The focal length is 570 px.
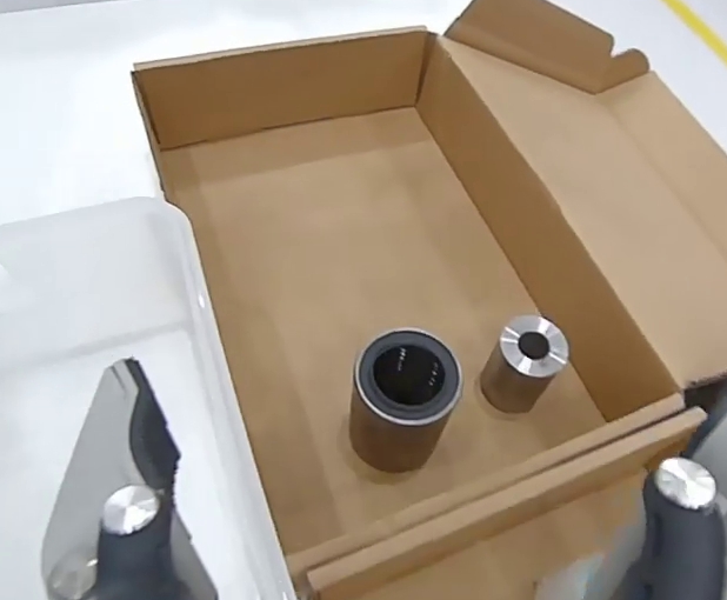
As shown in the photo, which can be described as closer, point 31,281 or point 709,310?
point 31,281

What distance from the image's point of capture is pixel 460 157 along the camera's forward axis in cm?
42.5

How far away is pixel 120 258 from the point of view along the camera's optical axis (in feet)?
0.97

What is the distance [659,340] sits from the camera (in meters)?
0.29

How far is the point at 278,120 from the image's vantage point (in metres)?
0.44

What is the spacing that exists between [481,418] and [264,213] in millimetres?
203

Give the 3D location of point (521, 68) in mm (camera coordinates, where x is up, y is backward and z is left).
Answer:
(194, -466, -130)

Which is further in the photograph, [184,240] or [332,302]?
[332,302]

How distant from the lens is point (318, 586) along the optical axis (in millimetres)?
215

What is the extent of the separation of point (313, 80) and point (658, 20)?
6.488 feet

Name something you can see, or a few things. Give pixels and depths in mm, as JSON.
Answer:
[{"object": "steel bushing", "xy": [529, 365], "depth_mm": 294}, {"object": "dark sleeve", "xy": [399, 408], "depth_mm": 254}]

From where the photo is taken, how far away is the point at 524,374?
292 mm

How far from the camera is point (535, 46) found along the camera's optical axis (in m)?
0.46

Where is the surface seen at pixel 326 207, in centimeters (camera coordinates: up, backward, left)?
(6.4, -40.9, 2.8)

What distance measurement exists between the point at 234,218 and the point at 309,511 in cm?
20.4

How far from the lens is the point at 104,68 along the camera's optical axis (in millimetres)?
477

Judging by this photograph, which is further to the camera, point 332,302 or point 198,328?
point 332,302

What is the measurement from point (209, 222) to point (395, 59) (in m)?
0.19
